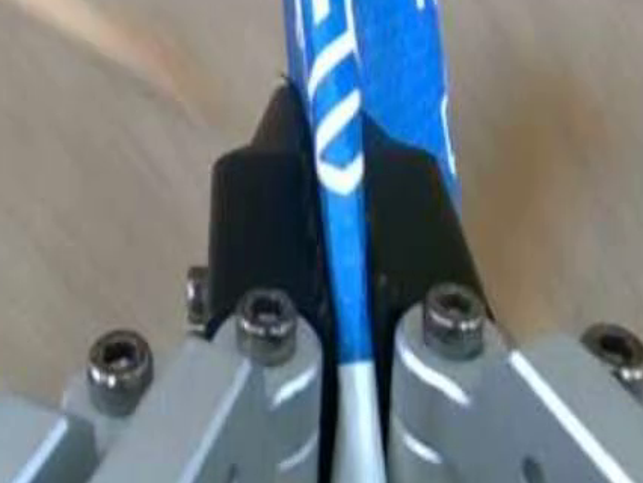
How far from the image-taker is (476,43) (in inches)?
17.98

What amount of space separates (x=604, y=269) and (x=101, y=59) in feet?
0.97

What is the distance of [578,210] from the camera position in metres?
0.43

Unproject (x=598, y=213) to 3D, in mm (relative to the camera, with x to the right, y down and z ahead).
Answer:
(154, -13, 429)

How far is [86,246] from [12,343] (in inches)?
2.02

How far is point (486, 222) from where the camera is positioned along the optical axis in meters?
0.41

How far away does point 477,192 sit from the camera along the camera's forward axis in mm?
417

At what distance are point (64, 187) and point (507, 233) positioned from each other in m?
0.24

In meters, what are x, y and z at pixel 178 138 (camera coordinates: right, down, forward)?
(-0.081, -0.044, 0.404)

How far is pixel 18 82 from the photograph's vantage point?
39.9 cm

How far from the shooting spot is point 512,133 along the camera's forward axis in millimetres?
437

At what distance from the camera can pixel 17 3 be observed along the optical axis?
41.5 cm

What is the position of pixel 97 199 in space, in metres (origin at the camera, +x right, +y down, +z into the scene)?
(-0.121, -0.017, 0.383)

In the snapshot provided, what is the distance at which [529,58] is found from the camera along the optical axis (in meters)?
0.46

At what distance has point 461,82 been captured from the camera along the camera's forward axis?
1.456 feet
